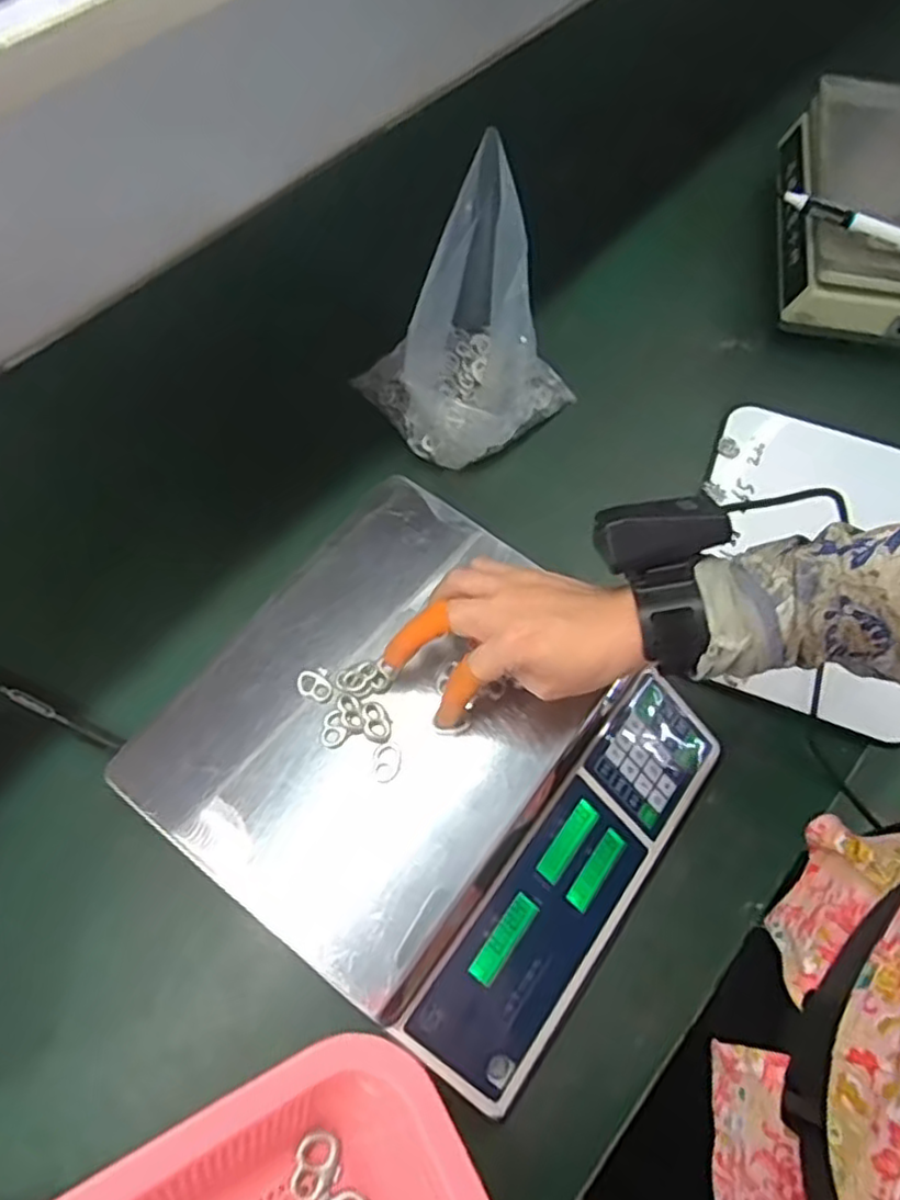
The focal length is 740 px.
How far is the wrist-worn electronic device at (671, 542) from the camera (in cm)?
41.0
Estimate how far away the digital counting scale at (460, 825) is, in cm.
49.5
